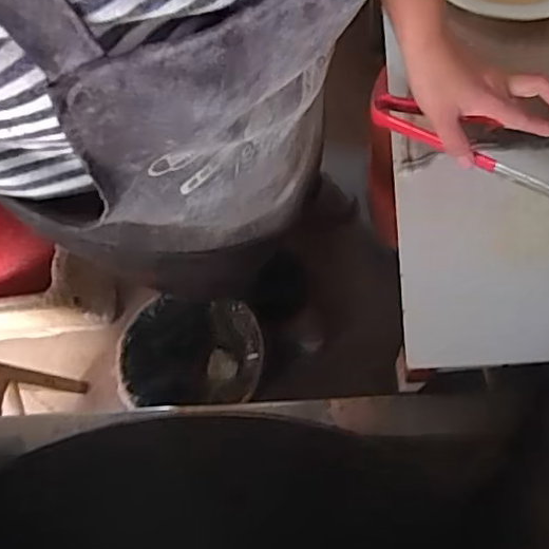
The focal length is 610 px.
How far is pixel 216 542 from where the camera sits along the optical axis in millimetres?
710

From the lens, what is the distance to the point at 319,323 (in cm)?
134.0

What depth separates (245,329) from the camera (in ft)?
3.668

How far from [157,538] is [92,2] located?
0.617 meters

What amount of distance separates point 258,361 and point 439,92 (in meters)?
0.700

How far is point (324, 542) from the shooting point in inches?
26.76

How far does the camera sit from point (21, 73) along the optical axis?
233 millimetres

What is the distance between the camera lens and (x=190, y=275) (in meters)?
0.901

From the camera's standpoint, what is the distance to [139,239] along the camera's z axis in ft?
1.908

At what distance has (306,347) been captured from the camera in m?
1.320

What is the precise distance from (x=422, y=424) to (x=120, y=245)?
0.376 meters

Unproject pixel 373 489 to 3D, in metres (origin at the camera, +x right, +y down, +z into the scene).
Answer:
(0.116, 0.239, 0.685)

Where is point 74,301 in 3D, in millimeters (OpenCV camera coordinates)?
(-357, 46, 1235)

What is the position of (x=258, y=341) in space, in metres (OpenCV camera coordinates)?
(-0.017, 0.115, 1.106)

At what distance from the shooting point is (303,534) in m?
0.696
